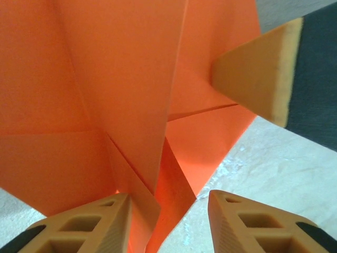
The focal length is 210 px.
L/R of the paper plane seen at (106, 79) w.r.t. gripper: Left
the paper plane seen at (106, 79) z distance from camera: 7.7 centimeters
